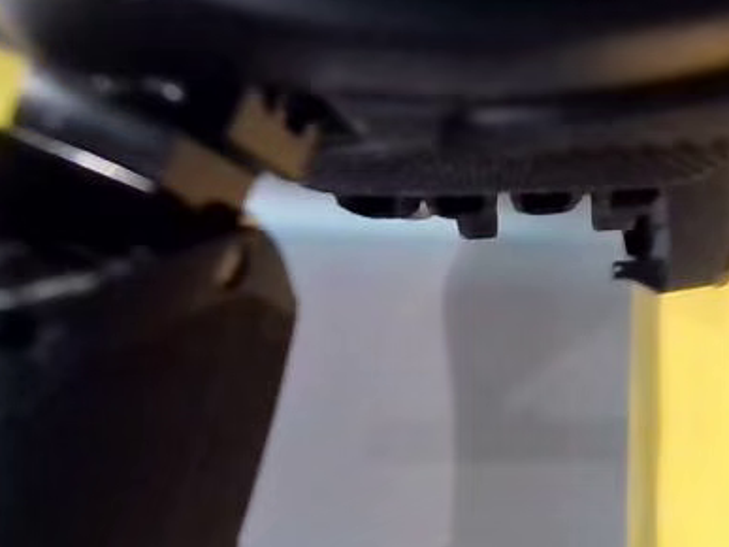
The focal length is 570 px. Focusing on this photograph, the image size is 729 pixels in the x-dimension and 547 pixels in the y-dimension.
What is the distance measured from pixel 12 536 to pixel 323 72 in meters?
0.044

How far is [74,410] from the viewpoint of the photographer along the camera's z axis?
0.046 meters

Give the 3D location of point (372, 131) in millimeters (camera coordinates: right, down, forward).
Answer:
(1, -15, 63)

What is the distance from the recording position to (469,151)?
0.214ft

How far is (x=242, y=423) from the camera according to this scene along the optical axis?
0.065 metres

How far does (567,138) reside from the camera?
0.059m

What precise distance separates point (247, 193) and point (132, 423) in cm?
2.5

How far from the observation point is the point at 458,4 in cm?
4.7

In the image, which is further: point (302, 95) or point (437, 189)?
point (437, 189)

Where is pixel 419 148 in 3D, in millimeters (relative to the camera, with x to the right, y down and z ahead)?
(6, -14, 67)

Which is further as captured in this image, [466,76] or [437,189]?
[437,189]

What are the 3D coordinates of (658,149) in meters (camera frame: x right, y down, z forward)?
(0.034, -0.014, 0.063)

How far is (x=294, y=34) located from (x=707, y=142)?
0.044 metres

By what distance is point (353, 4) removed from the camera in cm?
4.8

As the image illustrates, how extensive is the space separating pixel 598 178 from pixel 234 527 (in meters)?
0.064

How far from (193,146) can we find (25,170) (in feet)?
0.044

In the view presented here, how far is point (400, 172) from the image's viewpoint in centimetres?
7.7

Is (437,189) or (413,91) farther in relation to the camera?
(437,189)

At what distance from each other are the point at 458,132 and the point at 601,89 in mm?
15

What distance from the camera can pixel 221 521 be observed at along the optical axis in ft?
0.218

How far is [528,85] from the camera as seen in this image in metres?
0.052
